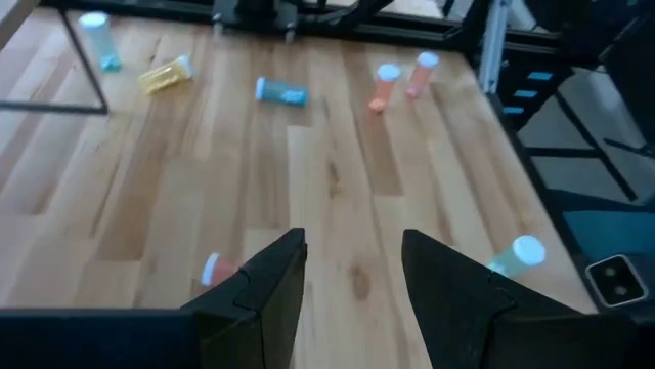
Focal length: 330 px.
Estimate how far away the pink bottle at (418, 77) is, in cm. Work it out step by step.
Real size ≈ 6.6 cm
Endpoints: (409, 97), (431, 53)
Apparent size = sqrt((431 - 409)^2 + (97 - 53)^2) = 49 px
Distance = focal length * real size / apparent size = 330 * 6.6 / 49 = 44.4 cm
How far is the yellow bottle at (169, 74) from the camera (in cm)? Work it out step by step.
Real size ≈ 6.3 cm
Endpoints: (142, 87), (189, 65)
Apparent size = sqrt((189 - 142)^2 + (87 - 65)^2) = 52 px
Distance = focal length * real size / apparent size = 330 * 6.3 / 52 = 40.0 cm
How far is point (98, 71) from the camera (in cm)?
40.8
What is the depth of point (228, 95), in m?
0.424
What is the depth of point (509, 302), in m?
0.062
